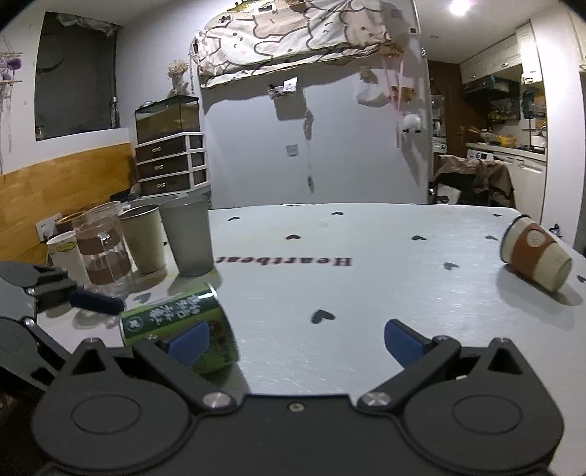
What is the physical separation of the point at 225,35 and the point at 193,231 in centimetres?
126.9

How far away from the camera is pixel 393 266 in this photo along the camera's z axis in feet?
1.21

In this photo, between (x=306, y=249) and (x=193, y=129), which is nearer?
(x=306, y=249)

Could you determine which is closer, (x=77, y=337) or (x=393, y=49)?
(x=77, y=337)

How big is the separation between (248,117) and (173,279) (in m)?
1.09

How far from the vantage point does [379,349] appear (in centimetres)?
22.8

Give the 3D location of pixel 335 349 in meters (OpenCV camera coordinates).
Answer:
(0.033, 0.085, 0.235)

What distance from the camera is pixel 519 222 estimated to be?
28.8cm

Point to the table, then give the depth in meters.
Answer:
[366, 293], 0.314 meters

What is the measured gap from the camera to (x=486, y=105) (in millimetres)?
2420

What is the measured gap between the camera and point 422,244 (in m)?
0.43

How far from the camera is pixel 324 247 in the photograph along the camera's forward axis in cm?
45.3

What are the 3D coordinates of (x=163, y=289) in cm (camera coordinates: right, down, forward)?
(-19.6, 5.1, 35.8)

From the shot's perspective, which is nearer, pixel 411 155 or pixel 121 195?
pixel 411 155

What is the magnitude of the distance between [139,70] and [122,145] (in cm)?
48.6

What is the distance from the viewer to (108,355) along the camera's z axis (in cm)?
6.7

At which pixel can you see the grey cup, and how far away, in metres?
(189, 238), 0.366 metres

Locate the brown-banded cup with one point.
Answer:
(537, 258)

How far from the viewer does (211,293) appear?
0.655ft

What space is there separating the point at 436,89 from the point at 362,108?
2.42 metres
